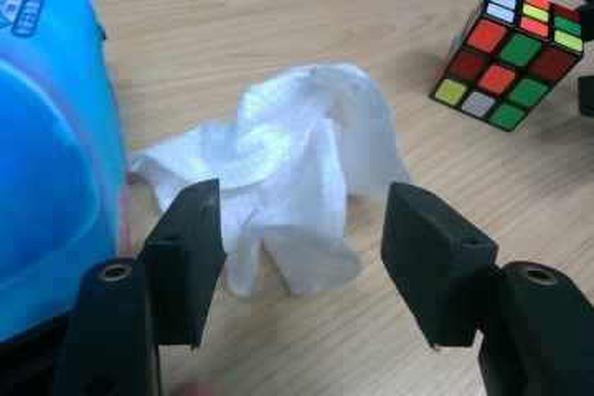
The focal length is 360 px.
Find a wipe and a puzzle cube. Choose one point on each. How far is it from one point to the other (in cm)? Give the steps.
Wipe: at (302, 152), depth: about 14.6 cm
Puzzle cube: at (517, 50), depth: about 19.3 cm
Offset in the image plane: about 13.6 cm
Depth offset = 19.3 - 14.6 = 4.7 cm
Distance = sqrt(offset in the image plane^2 + depth offset^2) = sqrt(13.6^2 + 4.7^2) = 14.4 cm
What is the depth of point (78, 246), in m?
0.091
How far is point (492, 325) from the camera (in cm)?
7.1
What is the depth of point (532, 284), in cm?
6.5
